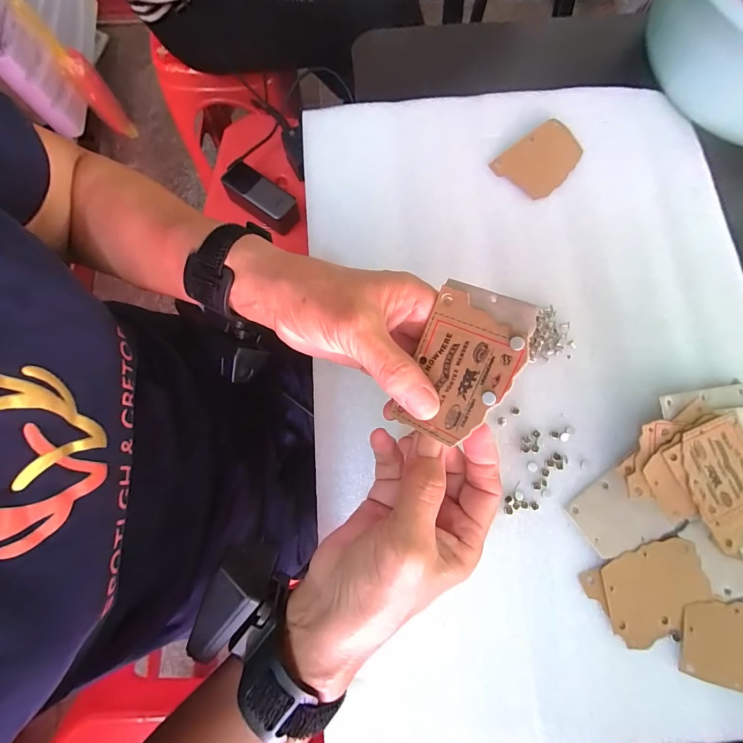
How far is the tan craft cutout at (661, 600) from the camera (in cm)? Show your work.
Opposite edges: (607, 615), (705, 573)
Physical span: about 7.4 cm
Span in the image = sqrt((705 - 607)^2 + (615 - 573)^2) = 107 px
Focal length: about 350 px
Distance from the camera = focal length * physical span / span in the image = 350 * 7.4 / 107 = 24.2 cm
